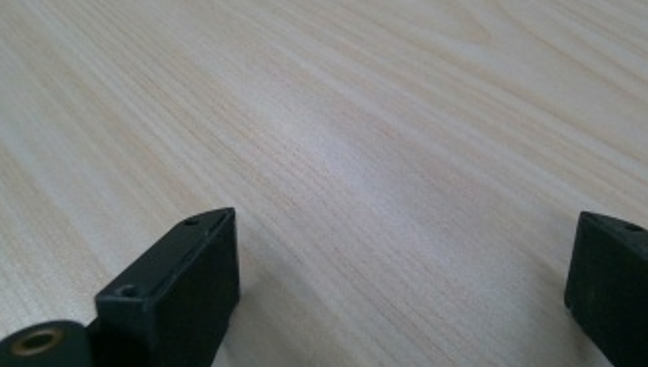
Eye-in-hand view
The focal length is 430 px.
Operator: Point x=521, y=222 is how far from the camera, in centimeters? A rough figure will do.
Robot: The depth is 11 cm.
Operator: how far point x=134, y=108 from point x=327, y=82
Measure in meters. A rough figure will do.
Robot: roughly 0.06 m
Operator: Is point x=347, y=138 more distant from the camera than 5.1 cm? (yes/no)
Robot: yes
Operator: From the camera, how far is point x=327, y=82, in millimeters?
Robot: That's 138 mm.
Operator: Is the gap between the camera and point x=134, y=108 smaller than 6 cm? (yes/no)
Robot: no
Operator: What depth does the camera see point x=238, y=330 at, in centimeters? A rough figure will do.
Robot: 10 cm or so.
